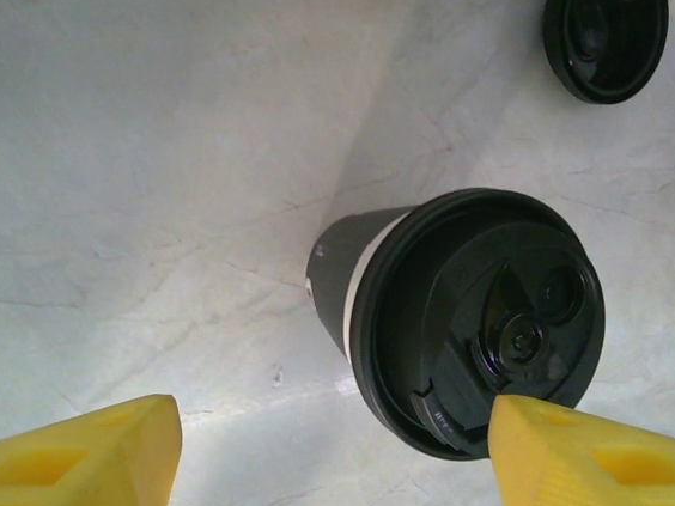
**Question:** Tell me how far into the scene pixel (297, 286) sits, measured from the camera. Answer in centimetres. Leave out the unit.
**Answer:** 25.0

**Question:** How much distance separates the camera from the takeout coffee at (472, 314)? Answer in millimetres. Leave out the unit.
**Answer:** 134

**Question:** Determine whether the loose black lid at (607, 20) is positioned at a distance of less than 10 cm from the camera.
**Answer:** No.

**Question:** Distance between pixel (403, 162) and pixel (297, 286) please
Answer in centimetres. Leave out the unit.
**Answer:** 9.0

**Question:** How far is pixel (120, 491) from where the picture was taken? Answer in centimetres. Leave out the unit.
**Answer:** 6.9

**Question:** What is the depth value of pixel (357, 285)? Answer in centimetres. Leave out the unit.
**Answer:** 15.0

